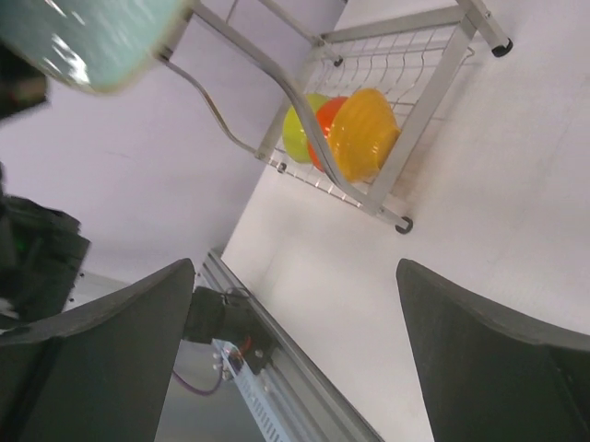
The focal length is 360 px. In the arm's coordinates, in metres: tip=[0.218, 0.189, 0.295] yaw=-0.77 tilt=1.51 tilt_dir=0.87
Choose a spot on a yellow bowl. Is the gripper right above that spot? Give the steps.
Yellow bowl: pixel (365, 133)
Where the gripper would land: (539, 369)
Error right in the picture ~ -0.058 m
Error up in the picture ~ 0.255 m
Picture right, in the arm's axes = (cos(yaw), sin(yaw)) = (cos(-0.77), sin(-0.77)) = (0.718, -0.696)
Picture up, in the arm's axes = (-sin(yaw), cos(yaw)) = (0.696, 0.718)
Move = error right * picture right + error up * picture up = -0.058 * (0.718, -0.696) + 0.255 * (0.696, 0.718) = (0.136, 0.223) m
Goal = tip + move = (0.218, 0.189) + (0.136, 0.223) = (0.354, 0.412) m
Length of the move = sqrt(0.136**2 + 0.223**2) = 0.261 m
Lined up (within 0.02 m)? 0.261 >= 0.02, so no
